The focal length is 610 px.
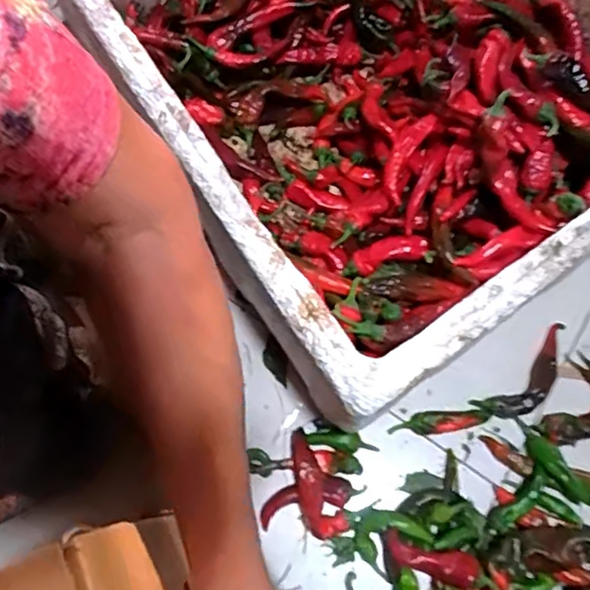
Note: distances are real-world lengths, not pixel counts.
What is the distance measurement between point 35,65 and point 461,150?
41.2 centimetres

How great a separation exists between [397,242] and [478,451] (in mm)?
233

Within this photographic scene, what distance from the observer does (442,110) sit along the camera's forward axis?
1.816 ft

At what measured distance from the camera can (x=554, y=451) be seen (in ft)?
1.97

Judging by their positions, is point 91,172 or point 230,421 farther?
point 230,421

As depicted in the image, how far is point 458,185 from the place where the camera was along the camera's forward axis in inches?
21.57

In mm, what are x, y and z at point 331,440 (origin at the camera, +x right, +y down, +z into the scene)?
(37, 140, 613)

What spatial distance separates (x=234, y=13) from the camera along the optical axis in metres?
0.68

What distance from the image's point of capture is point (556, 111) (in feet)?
1.73

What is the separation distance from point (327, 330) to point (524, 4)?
0.41 m

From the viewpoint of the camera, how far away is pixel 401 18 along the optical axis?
71.9 centimetres

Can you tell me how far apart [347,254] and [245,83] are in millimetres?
254

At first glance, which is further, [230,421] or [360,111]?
[360,111]

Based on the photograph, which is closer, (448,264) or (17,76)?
(17,76)

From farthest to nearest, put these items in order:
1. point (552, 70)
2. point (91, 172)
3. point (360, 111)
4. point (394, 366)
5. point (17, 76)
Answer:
1. point (360, 111)
2. point (552, 70)
3. point (394, 366)
4. point (91, 172)
5. point (17, 76)

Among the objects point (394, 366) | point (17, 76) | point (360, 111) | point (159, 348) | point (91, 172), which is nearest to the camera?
point (17, 76)

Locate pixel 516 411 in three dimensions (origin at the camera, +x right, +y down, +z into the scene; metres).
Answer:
(0.225, 0.116, 0.625)

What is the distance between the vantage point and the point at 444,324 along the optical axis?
0.42m

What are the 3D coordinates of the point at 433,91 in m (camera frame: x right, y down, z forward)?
(0.134, -0.196, 0.560)

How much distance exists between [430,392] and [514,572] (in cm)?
17.2

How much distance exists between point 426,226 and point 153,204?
33.1 centimetres

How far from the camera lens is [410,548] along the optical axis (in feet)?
1.87

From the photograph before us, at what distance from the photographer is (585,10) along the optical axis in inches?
22.08
